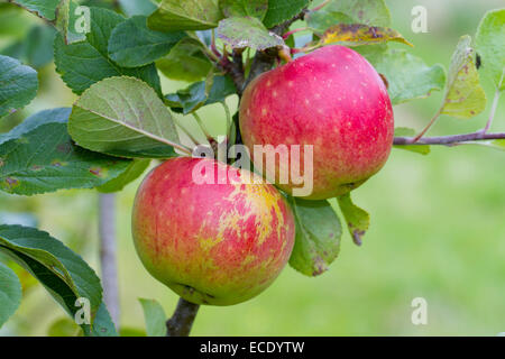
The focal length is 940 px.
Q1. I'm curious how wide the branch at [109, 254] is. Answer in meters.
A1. Maybe 0.010 m.

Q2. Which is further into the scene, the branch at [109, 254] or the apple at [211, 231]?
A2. That would be the branch.

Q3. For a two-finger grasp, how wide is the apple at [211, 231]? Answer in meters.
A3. About 0.075 m across.

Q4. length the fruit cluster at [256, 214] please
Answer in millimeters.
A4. Around 136 mm, longest side.

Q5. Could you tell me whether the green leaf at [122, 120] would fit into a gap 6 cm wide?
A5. yes

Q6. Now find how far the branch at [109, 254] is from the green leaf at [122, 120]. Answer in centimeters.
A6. I get 21.1 cm.

